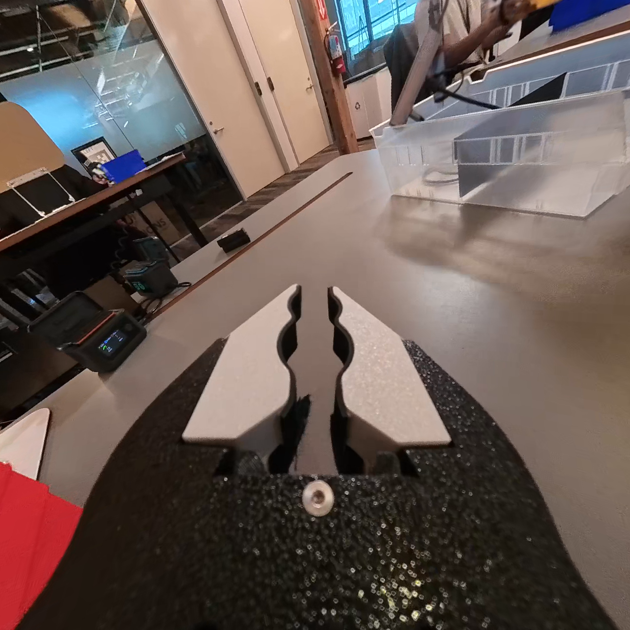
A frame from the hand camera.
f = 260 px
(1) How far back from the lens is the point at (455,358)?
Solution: approx. 0.194 m
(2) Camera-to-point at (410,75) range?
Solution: approx. 0.331 m
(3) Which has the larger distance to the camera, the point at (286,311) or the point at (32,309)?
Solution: the point at (32,309)
